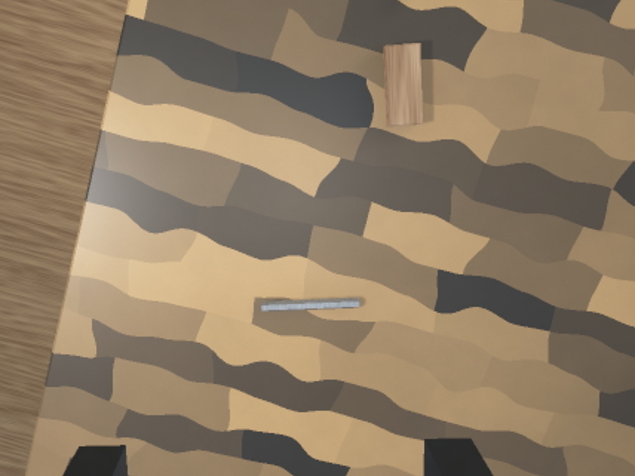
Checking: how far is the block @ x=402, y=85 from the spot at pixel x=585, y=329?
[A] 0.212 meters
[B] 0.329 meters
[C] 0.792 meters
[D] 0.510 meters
A
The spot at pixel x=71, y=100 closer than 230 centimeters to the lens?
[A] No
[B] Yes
B
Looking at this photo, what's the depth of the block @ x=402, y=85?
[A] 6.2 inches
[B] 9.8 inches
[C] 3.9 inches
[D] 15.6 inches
D
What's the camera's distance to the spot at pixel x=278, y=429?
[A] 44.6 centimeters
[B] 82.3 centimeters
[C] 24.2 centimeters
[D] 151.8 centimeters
A
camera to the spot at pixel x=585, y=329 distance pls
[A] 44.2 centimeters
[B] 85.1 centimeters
A
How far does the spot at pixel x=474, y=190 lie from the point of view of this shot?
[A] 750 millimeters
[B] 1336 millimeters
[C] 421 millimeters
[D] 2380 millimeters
C
